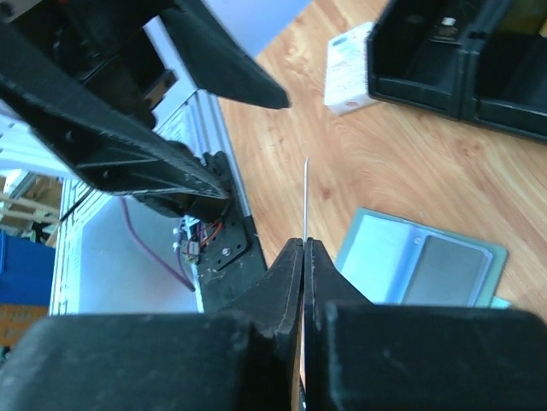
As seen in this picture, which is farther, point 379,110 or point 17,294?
point 17,294

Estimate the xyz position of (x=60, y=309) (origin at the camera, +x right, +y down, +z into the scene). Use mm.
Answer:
(-455, 223, 820)

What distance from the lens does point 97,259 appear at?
795 millimetres

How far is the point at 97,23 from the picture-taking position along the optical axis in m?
0.193

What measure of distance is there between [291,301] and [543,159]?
32.9cm

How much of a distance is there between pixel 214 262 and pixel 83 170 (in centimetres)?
34.8

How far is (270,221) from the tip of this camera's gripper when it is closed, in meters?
0.353

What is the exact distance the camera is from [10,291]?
7.954 feet

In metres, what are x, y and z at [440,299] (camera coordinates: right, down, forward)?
(0.150, 0.084, 0.317)

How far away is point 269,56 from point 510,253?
0.500m

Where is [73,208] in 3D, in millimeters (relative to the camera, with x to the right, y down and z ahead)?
(-509, 8, 980)

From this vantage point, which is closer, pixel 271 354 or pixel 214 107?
pixel 271 354

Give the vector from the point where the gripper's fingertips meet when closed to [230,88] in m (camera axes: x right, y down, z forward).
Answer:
(-0.033, -0.090, 0.082)

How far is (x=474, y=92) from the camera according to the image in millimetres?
312

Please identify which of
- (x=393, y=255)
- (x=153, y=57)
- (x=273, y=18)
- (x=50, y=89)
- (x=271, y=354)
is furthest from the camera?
(x=273, y=18)

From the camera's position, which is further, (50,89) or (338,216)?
(338,216)

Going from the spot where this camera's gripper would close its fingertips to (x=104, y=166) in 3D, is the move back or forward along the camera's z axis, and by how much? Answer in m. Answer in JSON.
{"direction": "forward", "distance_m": 0.052}

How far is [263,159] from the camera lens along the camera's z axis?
555 mm

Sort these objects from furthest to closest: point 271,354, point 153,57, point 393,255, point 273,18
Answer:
point 273,18 → point 393,255 → point 153,57 → point 271,354

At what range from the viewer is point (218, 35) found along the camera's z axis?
8.04 inches

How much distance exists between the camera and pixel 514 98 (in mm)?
334

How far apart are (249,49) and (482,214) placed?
1.764ft

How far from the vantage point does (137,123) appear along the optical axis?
0.584 feet

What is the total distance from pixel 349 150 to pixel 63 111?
34.3 cm

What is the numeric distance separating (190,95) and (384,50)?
480 millimetres

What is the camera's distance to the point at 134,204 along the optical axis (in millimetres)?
770

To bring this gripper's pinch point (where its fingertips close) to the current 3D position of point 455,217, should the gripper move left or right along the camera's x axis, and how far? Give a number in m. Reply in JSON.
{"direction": "right", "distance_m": 0.169}
